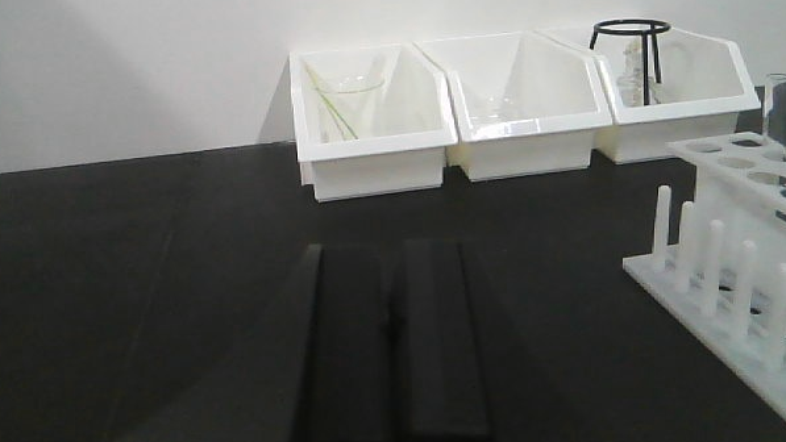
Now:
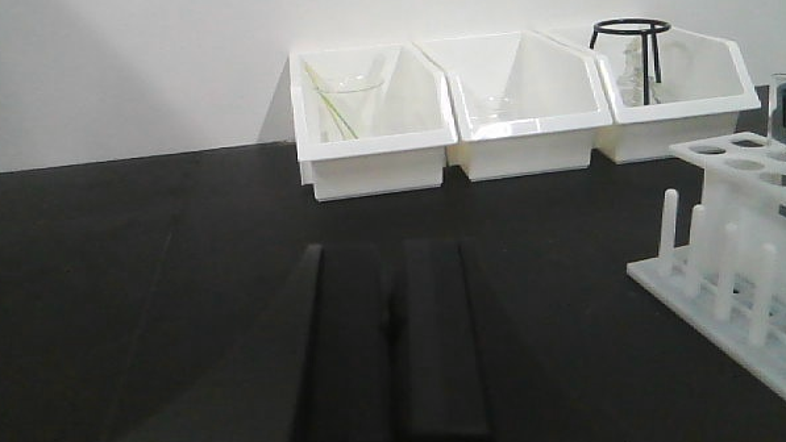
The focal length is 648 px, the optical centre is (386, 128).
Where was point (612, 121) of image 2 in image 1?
[612, 122]
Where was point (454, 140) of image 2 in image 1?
[454, 140]
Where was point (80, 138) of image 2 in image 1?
[81, 139]
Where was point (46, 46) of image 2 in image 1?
[47, 47]
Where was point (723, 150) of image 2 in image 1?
[719, 149]
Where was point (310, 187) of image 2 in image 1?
[310, 187]
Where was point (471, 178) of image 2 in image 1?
[472, 178]
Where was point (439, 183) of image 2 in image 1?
[439, 183]
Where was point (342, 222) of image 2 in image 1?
[343, 223]
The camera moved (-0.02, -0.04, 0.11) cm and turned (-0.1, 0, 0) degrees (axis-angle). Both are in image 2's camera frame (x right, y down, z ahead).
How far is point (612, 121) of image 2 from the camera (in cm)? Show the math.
Match in image 1: (612, 122)
Lens distortion: small
Without the rotation = (612, 122) rotated by (0.1, 0, 0) degrees = (612, 121)
Parallax in x = 612 - 612 = 0 px, too small to triangulate
Depth ≈ 65.0 cm
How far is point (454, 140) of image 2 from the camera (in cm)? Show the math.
Match in image 1: (454, 140)
Lens distortion: small
Without the rotation = (454, 140) rotated by (0.1, 0, 0) degrees = (454, 139)
Parallax in y = 139 - 140 = -1 px, too small to triangulate
Depth ≈ 62.6 cm
